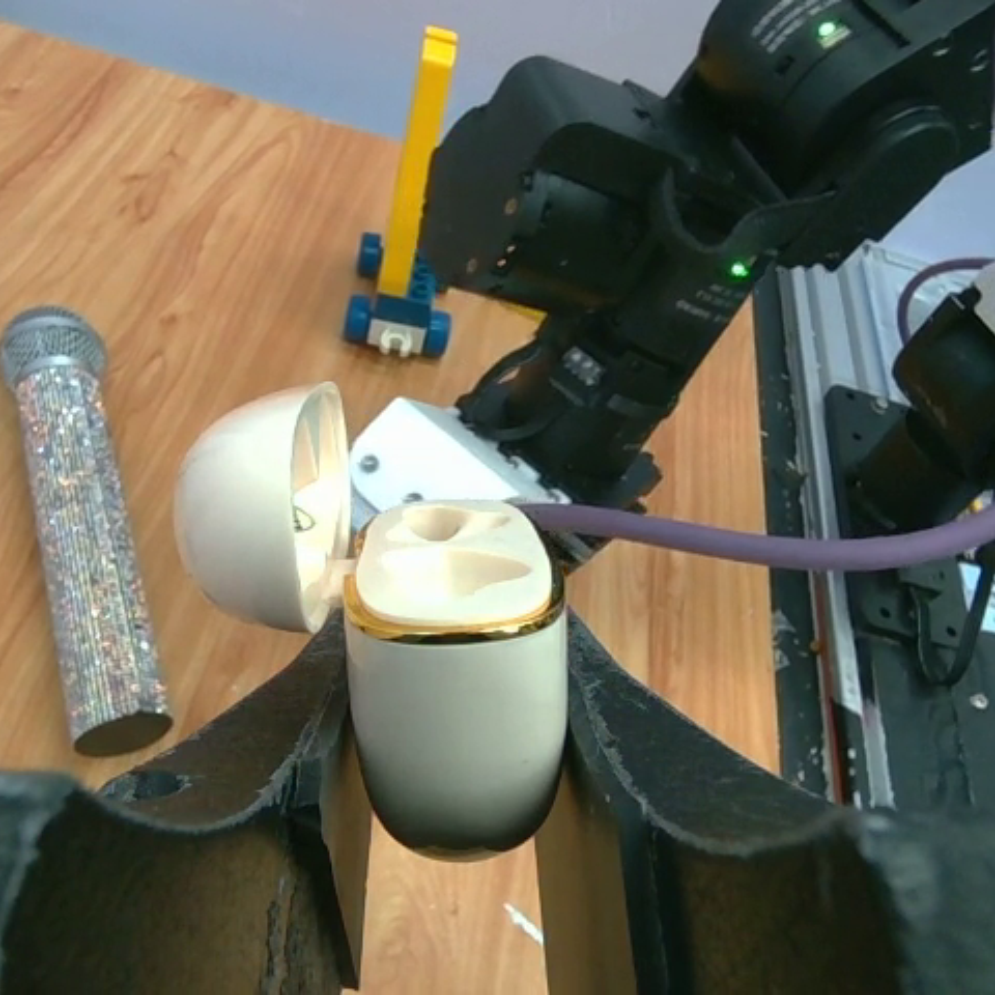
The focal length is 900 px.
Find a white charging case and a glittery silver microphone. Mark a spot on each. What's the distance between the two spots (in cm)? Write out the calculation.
White charging case: pixel (442, 581), depth ≈ 8.3 cm
Glittery silver microphone: pixel (52, 357), depth ≈ 42.8 cm
Difference in the image plane ≈ 21.2 cm
Depth difference = 42.8 − 8.3 = 34.5 cm
Total distance = √(difference in the image plane² + depth difference²) = √(21.2² + 34.5²) = 40.5 cm
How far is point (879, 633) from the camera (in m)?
0.495
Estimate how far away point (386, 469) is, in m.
0.292
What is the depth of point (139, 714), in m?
0.342
